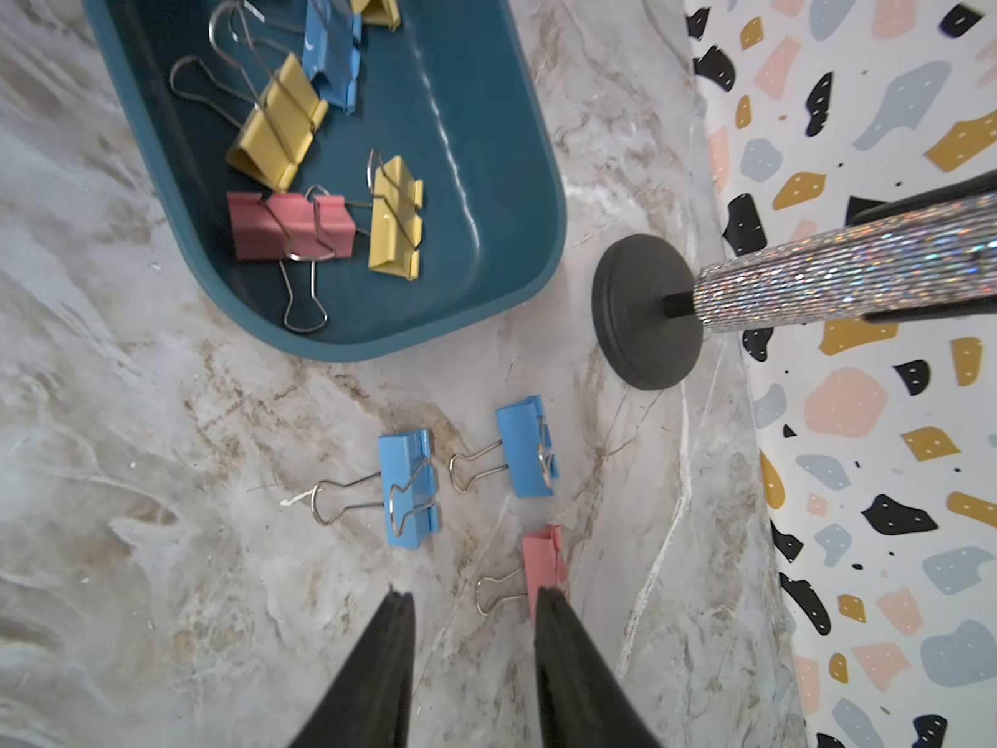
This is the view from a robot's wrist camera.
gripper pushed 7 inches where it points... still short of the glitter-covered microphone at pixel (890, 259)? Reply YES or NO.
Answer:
NO
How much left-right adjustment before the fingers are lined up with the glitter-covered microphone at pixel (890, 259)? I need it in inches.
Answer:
6.3 right
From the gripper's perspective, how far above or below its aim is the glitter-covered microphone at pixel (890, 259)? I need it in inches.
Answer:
2.0 up
